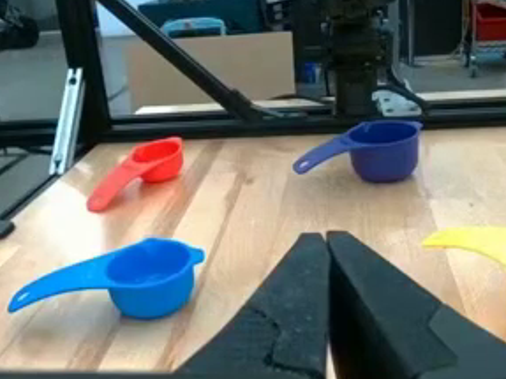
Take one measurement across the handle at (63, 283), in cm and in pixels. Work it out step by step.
Real span ≈ 6.9 cm
Edges: (11, 300), (104, 271)
Apparent span = √((104 - 11)² + (300 - 271)²) = 97 px
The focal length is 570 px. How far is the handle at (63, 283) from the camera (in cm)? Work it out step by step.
Distance = focal length × real span / apparent span = 570 × 6.9 / 97 = 40.5 cm
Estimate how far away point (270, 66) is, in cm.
230.3
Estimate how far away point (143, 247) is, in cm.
43.7
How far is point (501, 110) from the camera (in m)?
0.74
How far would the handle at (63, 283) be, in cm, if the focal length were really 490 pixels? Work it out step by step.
Distance = focal length × real span / apparent span = 490 × 6.9 / 97 = 34.9 cm
